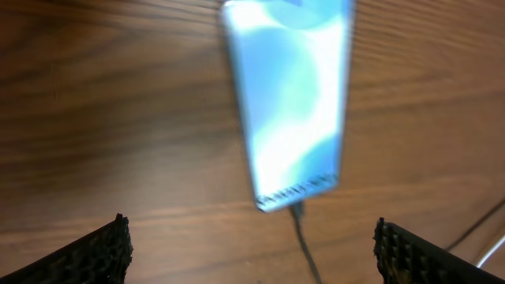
Q1. Are you pointing at the phone located at (x=288, y=35) closely enough that the miss is under 44 mm?
[a] Yes [b] No
A1. [b]

Q2. If I'm looking through this camera, how far away is the phone located at (x=288, y=35)?
[a] 98 mm [b] 143 mm
A2. [b]

